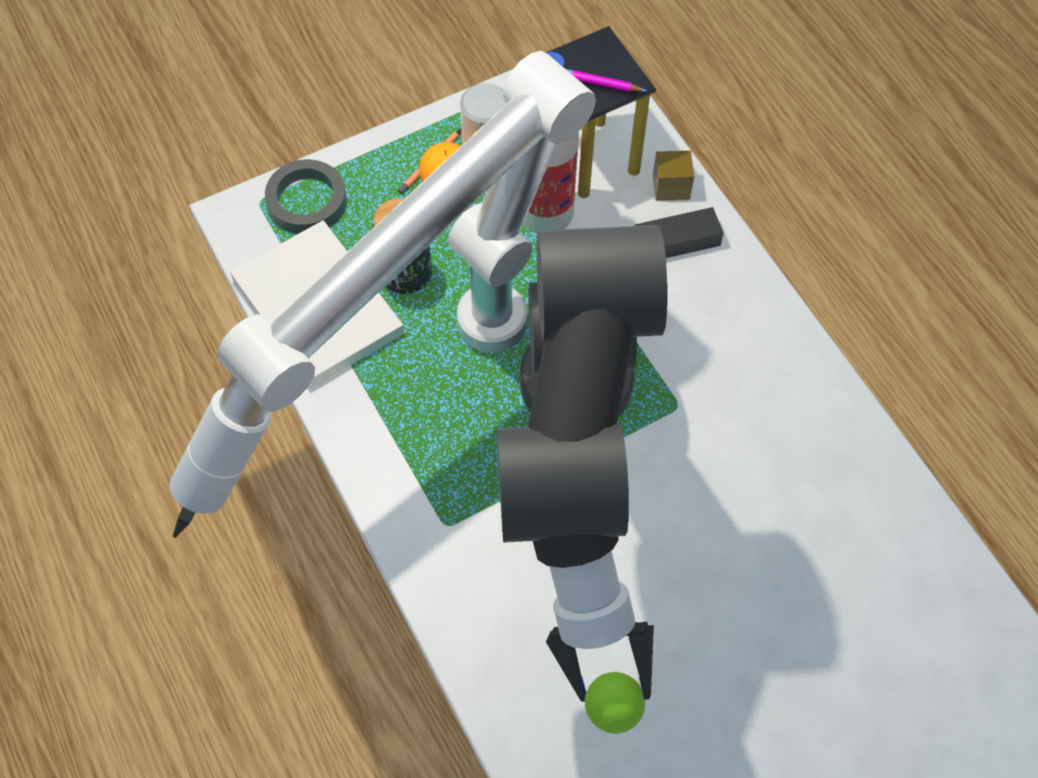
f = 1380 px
Estimate the camera's range to the block at (x=689, y=232). A rough figure will do. Estimated at 1.8 m.
Which of the two, the spot at (x=394, y=206) or the spot at (x=367, y=243), is further from the camera? the spot at (x=394, y=206)
I'd like the distance from the camera to the pen at (x=605, y=81). A rough figure will do. The depth is 1.7 m.
If I'm looking through this camera, how far away is the spot at (x=678, y=112)? A rough figure will do. 3.0 m or so.
Let me check the distance from the pen at (x=605, y=81) to the block at (x=689, y=232). A rough figure will do. Around 0.2 m, point to point.
What's the camera's distance to the spot at (x=167, y=500)? A rough figure will do. That's 2.6 m.
